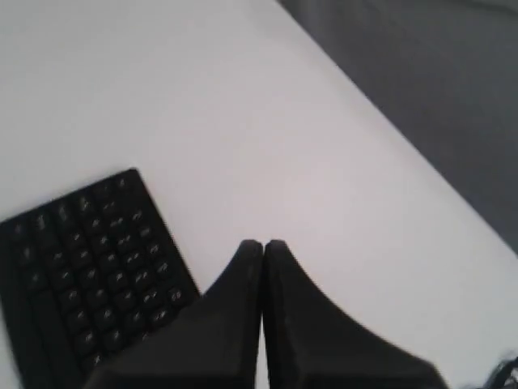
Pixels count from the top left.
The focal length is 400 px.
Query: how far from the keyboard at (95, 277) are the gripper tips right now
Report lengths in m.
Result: The fingertips are 0.28 m from the keyboard at (95, 277).
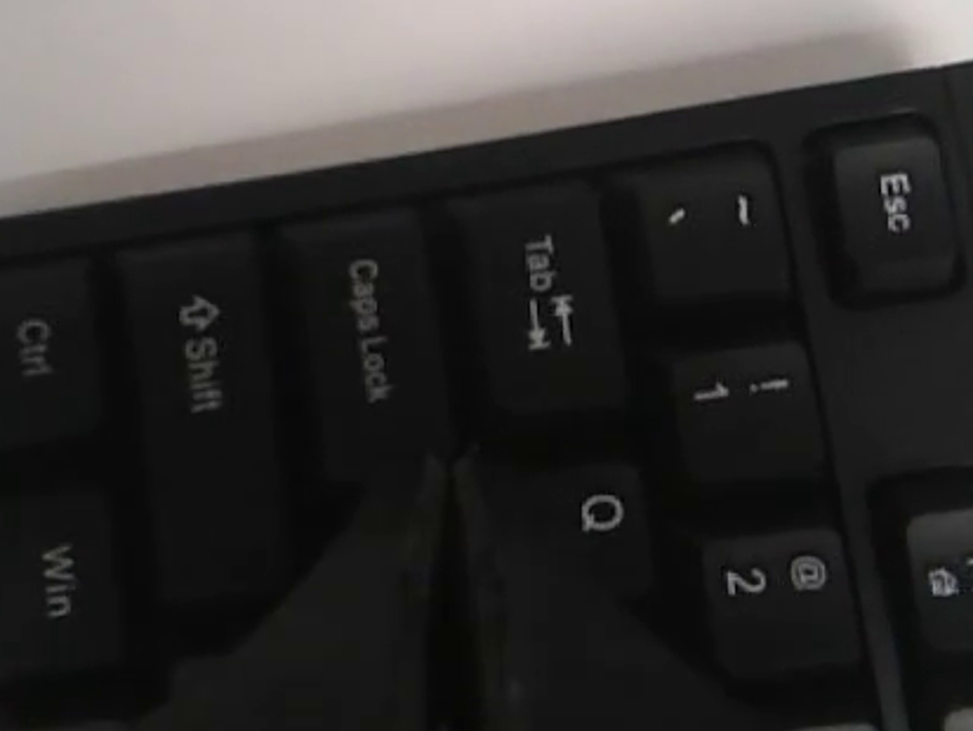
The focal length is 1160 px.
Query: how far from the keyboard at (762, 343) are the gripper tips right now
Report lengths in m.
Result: The fingertips are 0.04 m from the keyboard at (762, 343).
